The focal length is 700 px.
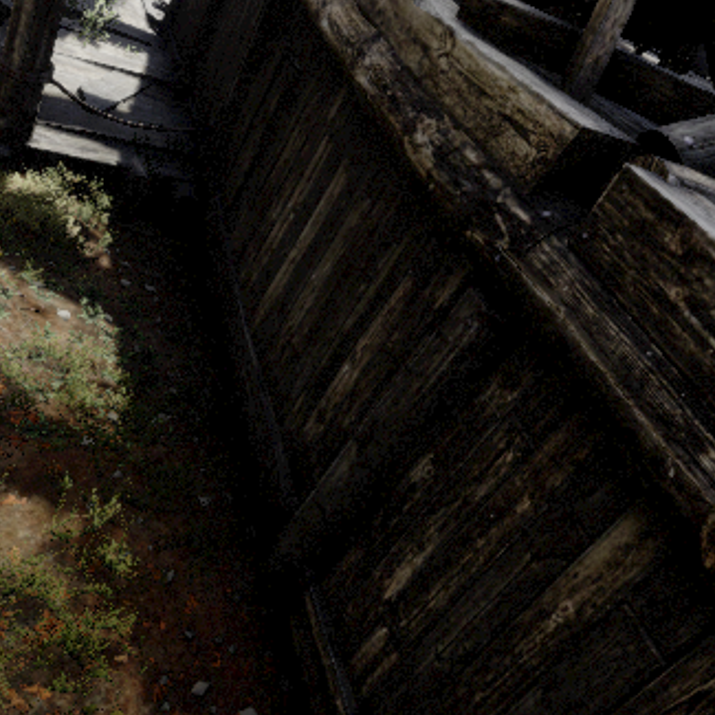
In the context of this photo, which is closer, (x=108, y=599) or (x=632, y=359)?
(x=632, y=359)

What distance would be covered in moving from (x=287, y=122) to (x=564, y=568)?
466 cm

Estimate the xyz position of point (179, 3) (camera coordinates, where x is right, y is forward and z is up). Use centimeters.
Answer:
(-281, 1069, 558)

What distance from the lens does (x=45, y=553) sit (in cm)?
402

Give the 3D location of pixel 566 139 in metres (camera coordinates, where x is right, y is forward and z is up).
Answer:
(0.96, 3.25, 1.01)

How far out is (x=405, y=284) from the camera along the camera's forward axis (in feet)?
13.7

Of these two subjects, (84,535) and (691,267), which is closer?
(691,267)

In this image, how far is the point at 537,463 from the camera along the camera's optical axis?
3.07 metres

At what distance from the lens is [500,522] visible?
3172mm

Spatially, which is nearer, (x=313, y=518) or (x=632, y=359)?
(x=632, y=359)

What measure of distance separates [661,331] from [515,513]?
1.00 meters

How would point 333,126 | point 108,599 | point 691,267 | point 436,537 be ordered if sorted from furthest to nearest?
point 333,126, point 108,599, point 436,537, point 691,267

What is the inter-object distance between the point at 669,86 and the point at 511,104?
107cm

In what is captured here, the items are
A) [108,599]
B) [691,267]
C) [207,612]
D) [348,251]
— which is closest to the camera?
[691,267]

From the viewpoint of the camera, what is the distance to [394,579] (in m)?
3.70

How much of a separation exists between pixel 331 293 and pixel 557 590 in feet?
8.66

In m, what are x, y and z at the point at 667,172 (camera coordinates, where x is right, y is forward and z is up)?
(1.30, 2.98, 0.78)

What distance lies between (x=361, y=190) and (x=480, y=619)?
288 cm

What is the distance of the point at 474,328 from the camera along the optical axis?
343 centimetres

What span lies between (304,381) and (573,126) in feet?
8.31

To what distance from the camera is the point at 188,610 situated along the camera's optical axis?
4.21 m

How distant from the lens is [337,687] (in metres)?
3.89

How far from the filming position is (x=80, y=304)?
591cm
